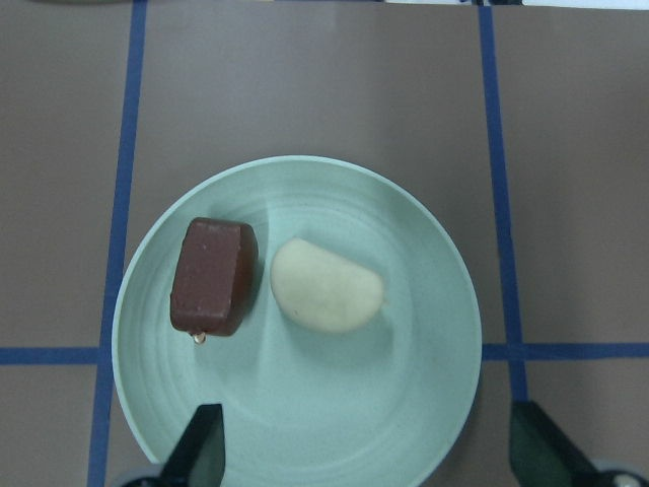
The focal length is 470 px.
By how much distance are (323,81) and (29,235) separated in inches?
8.28

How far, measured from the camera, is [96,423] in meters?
0.265

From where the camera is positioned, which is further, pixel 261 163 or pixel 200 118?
pixel 200 118

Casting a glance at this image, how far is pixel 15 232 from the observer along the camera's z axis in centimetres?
28.7

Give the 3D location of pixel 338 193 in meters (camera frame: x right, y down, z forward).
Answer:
(0.006, -0.030, 0.286)

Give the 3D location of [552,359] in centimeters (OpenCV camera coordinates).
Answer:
(13.4, 7.0, 28.1)

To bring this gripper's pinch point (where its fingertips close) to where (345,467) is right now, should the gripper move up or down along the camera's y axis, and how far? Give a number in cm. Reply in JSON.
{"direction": "down", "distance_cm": 6.4}

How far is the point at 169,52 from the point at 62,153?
0.097 m

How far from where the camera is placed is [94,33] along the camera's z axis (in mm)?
319

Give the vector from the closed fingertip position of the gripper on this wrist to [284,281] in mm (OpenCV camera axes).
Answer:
(-35, -38, 86)

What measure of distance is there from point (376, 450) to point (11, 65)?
1.108ft

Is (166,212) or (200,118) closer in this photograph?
(166,212)

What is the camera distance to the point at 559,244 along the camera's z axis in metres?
0.297

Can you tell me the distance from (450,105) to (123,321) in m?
0.244

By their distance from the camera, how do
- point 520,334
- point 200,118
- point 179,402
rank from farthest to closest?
point 200,118 → point 520,334 → point 179,402

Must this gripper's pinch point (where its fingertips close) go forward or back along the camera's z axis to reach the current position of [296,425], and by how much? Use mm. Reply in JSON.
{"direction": "forward", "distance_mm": 103}

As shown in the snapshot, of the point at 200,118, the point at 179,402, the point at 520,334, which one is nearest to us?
the point at 179,402

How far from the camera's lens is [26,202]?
0.957ft

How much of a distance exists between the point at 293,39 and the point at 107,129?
13.8cm

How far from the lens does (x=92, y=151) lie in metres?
0.300

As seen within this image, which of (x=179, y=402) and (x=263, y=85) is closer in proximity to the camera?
(x=179, y=402)

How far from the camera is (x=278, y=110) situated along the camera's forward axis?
12.24 inches

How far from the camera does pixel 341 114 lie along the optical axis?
1.022 ft

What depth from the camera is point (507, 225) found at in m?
0.298

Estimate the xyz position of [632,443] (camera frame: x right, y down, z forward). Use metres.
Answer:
(0.177, 0.117, 0.272)

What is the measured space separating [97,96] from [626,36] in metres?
0.368

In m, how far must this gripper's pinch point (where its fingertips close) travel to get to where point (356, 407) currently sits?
0.112
